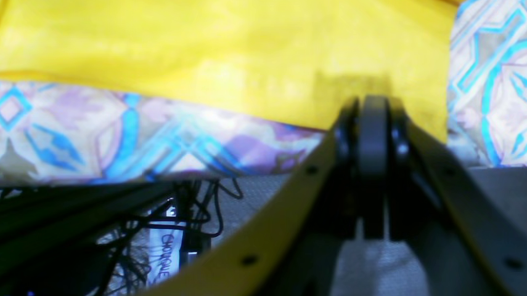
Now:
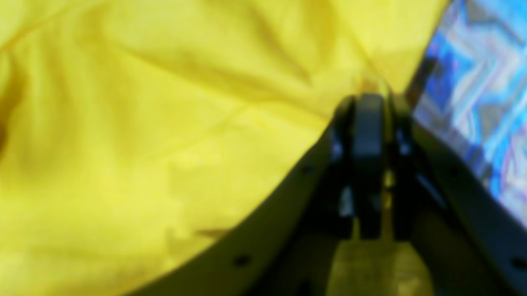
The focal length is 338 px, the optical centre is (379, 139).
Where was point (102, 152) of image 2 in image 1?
[131, 4]
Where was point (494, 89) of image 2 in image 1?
[493, 22]
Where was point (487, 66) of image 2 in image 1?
[490, 1]
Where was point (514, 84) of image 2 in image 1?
[509, 21]
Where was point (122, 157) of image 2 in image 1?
[151, 13]
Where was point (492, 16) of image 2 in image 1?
out of view
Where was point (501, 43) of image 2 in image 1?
out of view
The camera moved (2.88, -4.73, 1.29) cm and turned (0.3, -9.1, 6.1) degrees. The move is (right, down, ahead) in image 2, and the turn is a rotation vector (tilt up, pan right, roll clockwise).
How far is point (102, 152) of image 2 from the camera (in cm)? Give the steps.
Match in image 1: (131, 4)
Lens distortion: small
Without the rotation = (131, 4) rotated by (-0.3, 9.1, -6.1) degrees = (195, 41)
Disparity in y = 41 - 152 = -111 px
Pixels from centre = 41 - 139 = -98 px
Depth = (focal length * move down - pixels from centre * move ahead) / disparity = (338 * (-4.73) - (-98) * 1.29) / (-111) = (-1598.74 - (-126.42)) / (-111) = -1472.32 / (-111) = 13.3 cm
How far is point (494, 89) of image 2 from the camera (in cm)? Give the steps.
Match in image 1: (493, 22)
Lens distortion: small
Without the rotation = (493, 22) rotated by (-0.3, 9.1, -6.1) degrees = (542, 1)
Disparity in y = 1 - 89 = -88 px
Pixels from centre = 1 - 139 = -138 px
Depth = (focal length * move down - pixels from centre * move ahead) / disparity = (338 * (-4.73) - (-138) * 1.29) / (-88) = (-1598.74 - (-178.02)) / (-88) = -1420.72 / (-88) = 16.1 cm
